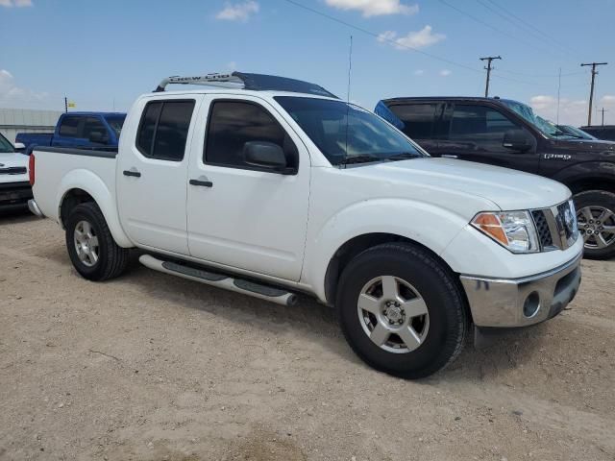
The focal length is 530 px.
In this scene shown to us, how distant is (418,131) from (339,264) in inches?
174

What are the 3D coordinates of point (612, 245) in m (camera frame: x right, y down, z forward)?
(3.66, 0.18, 6.30)

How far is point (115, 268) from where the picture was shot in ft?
17.2

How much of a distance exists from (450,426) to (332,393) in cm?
71

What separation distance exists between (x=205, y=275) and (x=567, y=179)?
4731 millimetres

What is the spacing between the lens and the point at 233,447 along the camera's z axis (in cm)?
266

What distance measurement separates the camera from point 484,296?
2938mm

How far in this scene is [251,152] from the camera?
11.4ft

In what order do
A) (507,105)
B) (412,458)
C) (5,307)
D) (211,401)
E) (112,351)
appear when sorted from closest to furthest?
(412,458) < (211,401) < (112,351) < (5,307) < (507,105)

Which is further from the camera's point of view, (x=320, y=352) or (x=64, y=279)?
(x=64, y=279)

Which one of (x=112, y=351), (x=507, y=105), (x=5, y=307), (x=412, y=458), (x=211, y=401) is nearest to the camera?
(x=412, y=458)

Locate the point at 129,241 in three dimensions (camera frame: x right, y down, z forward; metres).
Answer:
(-1.68, 0.10, 4.94)

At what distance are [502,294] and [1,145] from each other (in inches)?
388

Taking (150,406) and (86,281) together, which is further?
(86,281)

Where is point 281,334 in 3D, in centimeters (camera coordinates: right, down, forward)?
(-20, 81, 406)

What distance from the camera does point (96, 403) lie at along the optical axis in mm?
3029

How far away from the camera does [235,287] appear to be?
4.00 metres

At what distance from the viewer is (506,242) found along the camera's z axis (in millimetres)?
2949

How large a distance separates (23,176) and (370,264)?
752cm

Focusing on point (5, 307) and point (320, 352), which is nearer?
point (320, 352)

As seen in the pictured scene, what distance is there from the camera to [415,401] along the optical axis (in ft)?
10.1

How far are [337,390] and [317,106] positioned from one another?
86.0 inches

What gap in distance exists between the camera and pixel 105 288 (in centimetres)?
514
